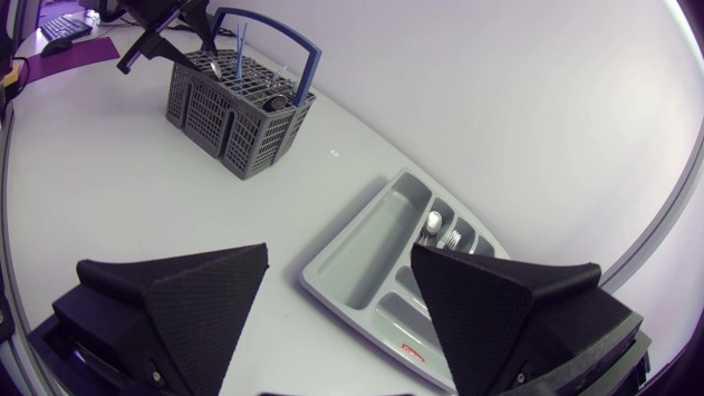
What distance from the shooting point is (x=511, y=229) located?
69.3cm

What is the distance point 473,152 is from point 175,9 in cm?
74.6

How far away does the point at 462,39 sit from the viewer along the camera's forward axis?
549 millimetres

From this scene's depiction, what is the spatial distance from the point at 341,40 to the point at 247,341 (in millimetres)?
813

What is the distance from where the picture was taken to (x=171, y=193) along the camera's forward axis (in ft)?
0.885

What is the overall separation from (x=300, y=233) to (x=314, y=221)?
36 millimetres

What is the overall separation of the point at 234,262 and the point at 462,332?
8.4 centimetres

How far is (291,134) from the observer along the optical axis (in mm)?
408

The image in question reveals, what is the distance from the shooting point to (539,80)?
19.41 inches

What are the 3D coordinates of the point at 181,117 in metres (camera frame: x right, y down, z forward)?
(-0.275, -0.127, 0.327)

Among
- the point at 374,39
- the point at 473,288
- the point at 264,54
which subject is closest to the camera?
the point at 473,288

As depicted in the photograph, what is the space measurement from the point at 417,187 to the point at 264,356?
1.426 ft

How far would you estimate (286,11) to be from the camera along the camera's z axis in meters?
0.723

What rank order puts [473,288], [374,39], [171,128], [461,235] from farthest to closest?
[374,39] → [461,235] → [171,128] → [473,288]

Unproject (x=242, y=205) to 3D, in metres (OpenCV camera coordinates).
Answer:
(-0.149, 0.012, 0.324)

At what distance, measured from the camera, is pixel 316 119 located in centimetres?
62.1

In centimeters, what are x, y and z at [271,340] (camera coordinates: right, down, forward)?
(-8.1, 14.8, 22.2)

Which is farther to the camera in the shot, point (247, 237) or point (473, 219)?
point (473, 219)

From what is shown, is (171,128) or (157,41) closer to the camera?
(157,41)

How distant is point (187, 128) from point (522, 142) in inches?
31.13

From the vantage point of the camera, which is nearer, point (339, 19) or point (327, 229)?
point (327, 229)

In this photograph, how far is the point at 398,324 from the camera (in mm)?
309

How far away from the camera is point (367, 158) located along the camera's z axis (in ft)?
1.993
